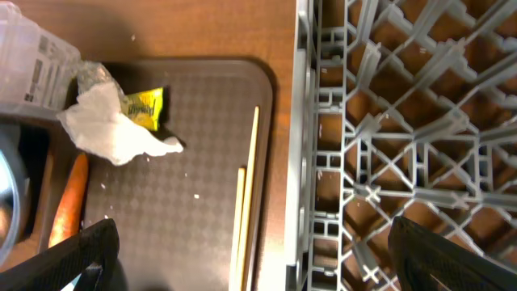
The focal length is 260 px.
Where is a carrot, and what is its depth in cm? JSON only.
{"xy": [65, 227], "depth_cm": 33.2}
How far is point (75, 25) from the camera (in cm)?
40.7
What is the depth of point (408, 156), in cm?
25.1
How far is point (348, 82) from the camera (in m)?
0.27
